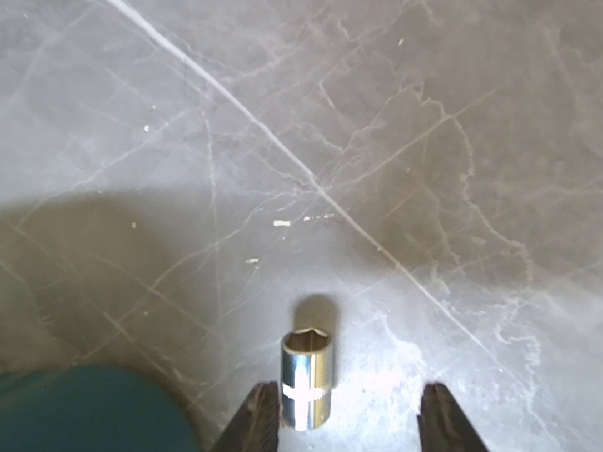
Is the short socket at pixel x=307, y=363 leftwards compared to the claw?
Yes
After going 0.013 meters forward, am I still short of the short socket at pixel x=307, y=363?
Yes
